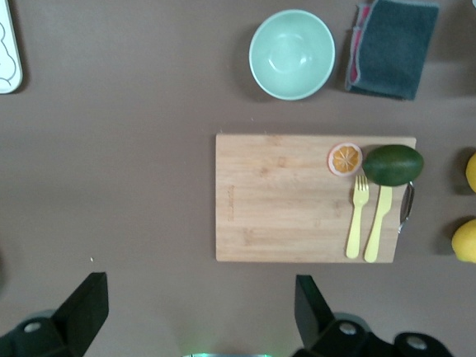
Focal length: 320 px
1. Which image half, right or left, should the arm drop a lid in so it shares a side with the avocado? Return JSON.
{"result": "right"}
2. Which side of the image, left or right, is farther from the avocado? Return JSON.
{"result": "left"}
